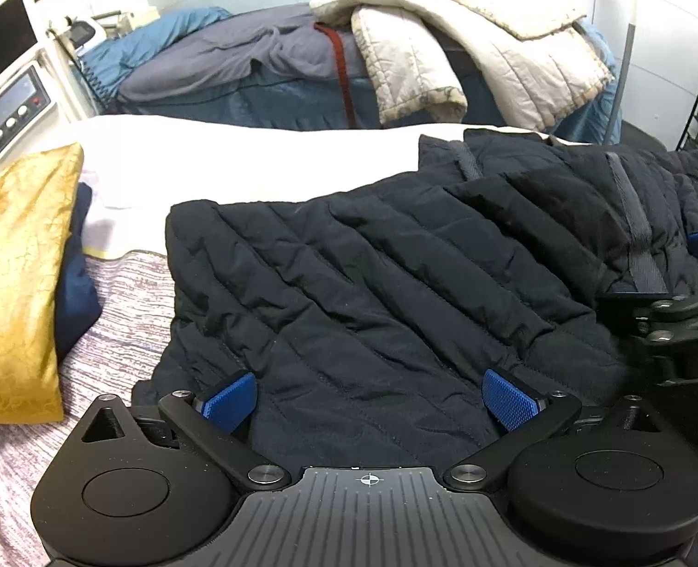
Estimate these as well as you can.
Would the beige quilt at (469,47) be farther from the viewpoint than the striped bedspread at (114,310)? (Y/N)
Y
